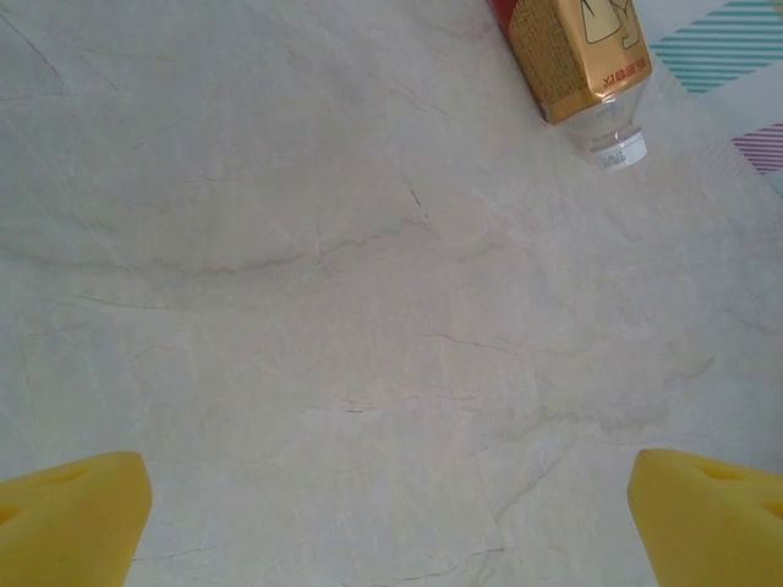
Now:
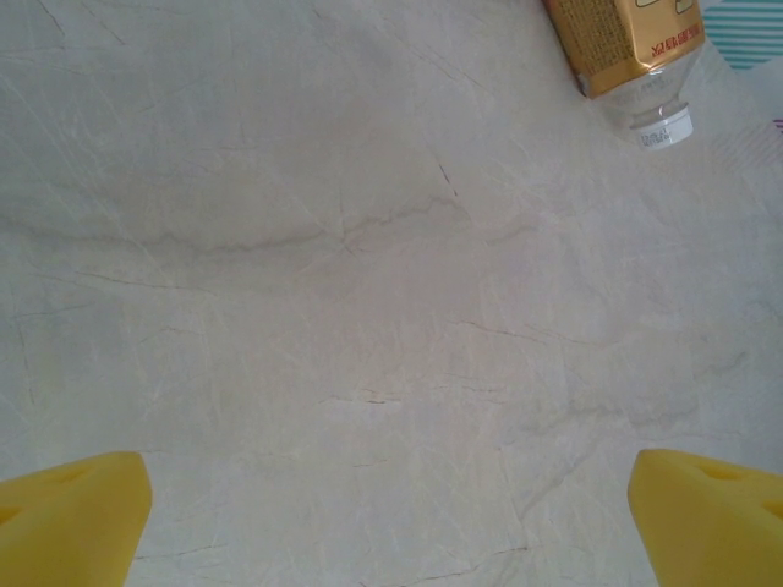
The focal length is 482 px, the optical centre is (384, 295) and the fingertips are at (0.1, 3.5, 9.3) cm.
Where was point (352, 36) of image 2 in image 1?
[327, 74]
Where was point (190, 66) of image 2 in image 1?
[177, 107]
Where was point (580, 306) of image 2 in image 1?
[549, 318]
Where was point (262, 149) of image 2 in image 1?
[244, 180]
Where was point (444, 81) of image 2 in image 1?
[413, 112]
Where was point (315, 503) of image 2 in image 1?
[298, 507]
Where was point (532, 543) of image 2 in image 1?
[509, 544]
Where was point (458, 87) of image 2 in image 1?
[426, 118]
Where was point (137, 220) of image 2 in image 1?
[129, 247]
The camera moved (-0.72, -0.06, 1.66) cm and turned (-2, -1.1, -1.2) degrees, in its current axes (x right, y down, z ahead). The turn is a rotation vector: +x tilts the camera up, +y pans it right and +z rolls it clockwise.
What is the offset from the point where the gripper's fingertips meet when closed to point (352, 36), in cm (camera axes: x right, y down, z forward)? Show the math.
In image 1: (327, 74)
Lens distortion: small
With the camera's turn undone = (327, 74) rotated by (2, 1.1, 1.2) degrees = (340, 53)
Shift in y = 53 − 36 = 17 px
Pixels from centre = 53 − 295 = -242 px
Depth = (focal length × move down − pixels from centre × move ahead) / shift = (482 × (-0.06) − (-242) × 1.66) / 17 = (-28.92 − (-401.72)) / 17 = 372.8 / 17 = 21.9 cm
Right of the camera = (x − centre x) × depth / focal length = (352 − 384) × 21.9 / 482 = -1.5 cm
Down from the camera = (y − centre y) × depth / focal length = (36 − 295) × 21.9 / 482 = -11.8 cm
From the fingertips = (right, down, depth) − fingertips = (-1.5, -11.8, 21.9) − (0.1, 3.5, 9.3) = (-1.6, -15.3, 12.6) cm
Would closing now pinch that exact spot? no
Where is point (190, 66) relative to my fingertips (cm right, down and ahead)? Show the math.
In image 1: (177, 107)
Lens distortion: small
With the camera's turn undone = (177, 107) rotated by (2, 1.1, 1.2) degrees = (189, 85)
Shift in y = 85 − 66 = 19 px
Pixels from centre = 85 − 295 = -210 px
Depth = (focal length × move down − pixels from centre × move ahead) / shift = (482 × (-0.06) − (-210) × 1.66) / 19 = (-28.92 − (-348.6)) / 19 = 319.68 / 19 = 16.8 cm
Right of the camera ≈ -6.9 cm
Down from the camera ≈ -8.1 cm
From the fingertips = (right, down, depth) − fingertips = (-6.9, -8.1, 16.8) − (0.1, 3.5, 9.3) = (-7.0, -11.6, 7.5) cm
Would closing now pinch that exact spot? no
